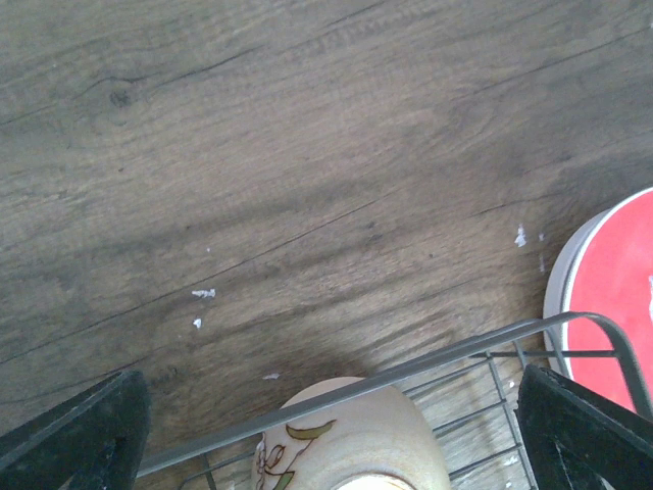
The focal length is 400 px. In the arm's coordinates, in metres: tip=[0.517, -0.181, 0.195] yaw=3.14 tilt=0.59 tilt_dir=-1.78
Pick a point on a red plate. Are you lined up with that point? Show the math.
Red plate: pixel (610, 280)
Going straight down, the gripper lands at: (297, 336)
Error right in the image ≈ 0.219 m
Error up in the image ≈ 0.036 m
Image right, in the arm's axes = (cos(yaw), sin(yaw)) = (cos(3.14), sin(3.14)) = (-1.000, 0.002)
Image up, in the arm's axes = (-sin(yaw), cos(yaw)) = (-0.002, -1.000)
Move = error right × image right + error up × image up = 0.219 × (-1.000, 0.002) + 0.036 × (-0.002, -1.000) = (-0.219, -0.036) m
Goal = tip + move = (0.517, -0.181) + (-0.219, -0.036) = (0.298, -0.217) m
Length of the move = √((-0.219)² + (-0.036)²) = 0.222 m
Lined up (within 0.02 m)? 0.222 ≥ 0.02, so no
